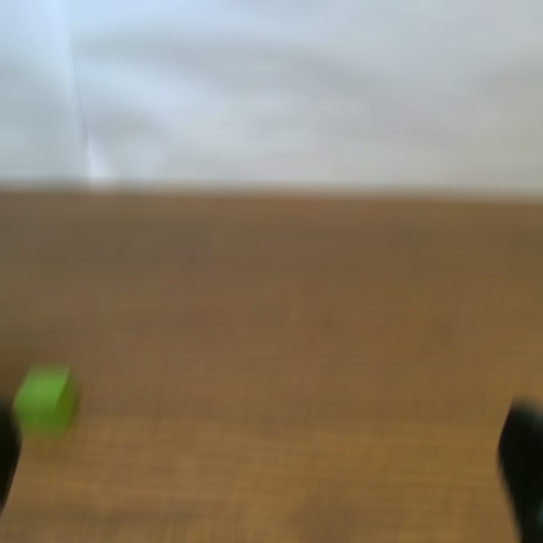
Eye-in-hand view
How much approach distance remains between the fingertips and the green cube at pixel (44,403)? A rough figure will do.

153 mm

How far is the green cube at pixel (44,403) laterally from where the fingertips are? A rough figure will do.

left 133 mm

